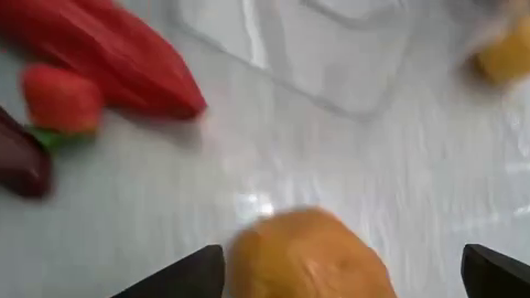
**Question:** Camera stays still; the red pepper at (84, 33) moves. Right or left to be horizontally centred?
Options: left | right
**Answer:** right

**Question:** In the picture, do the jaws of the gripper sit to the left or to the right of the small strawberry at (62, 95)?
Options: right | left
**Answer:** right

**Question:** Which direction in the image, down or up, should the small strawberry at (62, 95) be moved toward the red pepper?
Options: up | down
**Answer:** up

